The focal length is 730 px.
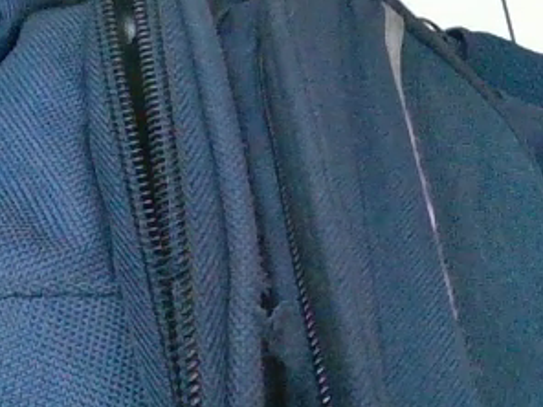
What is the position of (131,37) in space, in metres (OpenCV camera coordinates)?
(-0.024, -0.028, 0.125)

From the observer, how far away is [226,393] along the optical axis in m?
0.089

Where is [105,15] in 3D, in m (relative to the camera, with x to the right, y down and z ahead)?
(-0.028, -0.032, 0.124)

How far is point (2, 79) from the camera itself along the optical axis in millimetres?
125

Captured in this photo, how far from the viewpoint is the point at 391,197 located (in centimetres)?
16.5

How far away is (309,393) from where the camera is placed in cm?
10.9

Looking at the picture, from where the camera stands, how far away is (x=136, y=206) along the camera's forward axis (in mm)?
104

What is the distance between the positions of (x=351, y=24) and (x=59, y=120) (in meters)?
0.098

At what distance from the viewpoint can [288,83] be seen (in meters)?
0.149

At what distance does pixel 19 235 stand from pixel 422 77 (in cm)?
15.1

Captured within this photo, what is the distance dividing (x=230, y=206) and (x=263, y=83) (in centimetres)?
5.4

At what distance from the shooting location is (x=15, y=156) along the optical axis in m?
0.112

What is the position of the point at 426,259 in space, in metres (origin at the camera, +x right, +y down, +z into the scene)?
(0.034, 0.012, 0.161)

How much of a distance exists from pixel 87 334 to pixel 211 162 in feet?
0.104

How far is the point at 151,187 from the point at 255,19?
7.3 centimetres

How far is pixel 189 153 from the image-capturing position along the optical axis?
0.108 metres

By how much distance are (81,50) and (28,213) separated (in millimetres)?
33

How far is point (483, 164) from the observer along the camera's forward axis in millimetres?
234
